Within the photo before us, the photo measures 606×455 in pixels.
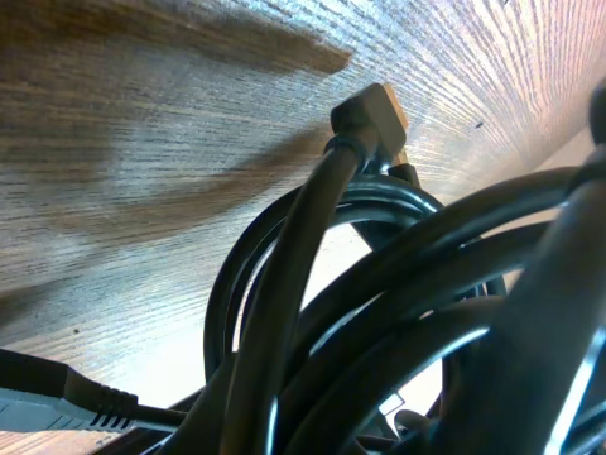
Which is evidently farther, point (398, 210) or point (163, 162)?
point (398, 210)

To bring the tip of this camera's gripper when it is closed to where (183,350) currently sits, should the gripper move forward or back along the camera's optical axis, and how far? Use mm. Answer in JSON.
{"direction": "forward", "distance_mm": 114}

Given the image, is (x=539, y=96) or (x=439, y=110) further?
(x=539, y=96)

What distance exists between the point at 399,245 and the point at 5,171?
70 millimetres

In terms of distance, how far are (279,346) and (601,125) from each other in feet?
0.209

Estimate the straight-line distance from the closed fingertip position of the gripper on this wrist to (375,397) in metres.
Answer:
0.032

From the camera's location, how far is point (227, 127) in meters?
0.085

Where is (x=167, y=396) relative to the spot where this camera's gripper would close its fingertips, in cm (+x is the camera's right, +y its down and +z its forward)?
(-7.9, 7.5, 16.3)

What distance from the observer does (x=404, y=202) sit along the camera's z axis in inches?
4.34

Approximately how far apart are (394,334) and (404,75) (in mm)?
78

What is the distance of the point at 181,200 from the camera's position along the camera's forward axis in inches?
3.76

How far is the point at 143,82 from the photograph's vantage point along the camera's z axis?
62mm

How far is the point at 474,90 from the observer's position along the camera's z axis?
175 millimetres

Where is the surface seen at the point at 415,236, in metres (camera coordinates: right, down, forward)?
(0.022, 0.002, 0.084)

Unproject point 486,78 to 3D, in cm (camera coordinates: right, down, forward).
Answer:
(7.5, -6.1, 17.4)

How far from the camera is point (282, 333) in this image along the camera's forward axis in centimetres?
6.5

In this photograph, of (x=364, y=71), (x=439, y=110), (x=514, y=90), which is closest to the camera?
(x=364, y=71)

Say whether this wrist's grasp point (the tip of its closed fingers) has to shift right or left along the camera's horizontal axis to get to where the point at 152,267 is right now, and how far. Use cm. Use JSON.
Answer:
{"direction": "left", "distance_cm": 3.4}

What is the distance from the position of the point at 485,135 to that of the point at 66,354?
258mm

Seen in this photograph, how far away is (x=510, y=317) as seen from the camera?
0.177 ft

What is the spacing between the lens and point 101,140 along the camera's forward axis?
6.5 cm

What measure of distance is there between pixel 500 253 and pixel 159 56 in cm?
6.9

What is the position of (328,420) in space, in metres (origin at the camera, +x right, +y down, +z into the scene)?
(0.004, 0.031, 0.067)

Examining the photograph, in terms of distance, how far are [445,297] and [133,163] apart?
0.210ft

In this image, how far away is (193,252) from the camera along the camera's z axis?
0.403 ft

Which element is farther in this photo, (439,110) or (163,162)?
(439,110)

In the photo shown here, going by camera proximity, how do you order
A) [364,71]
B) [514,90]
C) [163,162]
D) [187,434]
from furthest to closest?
[514,90] > [364,71] > [163,162] > [187,434]
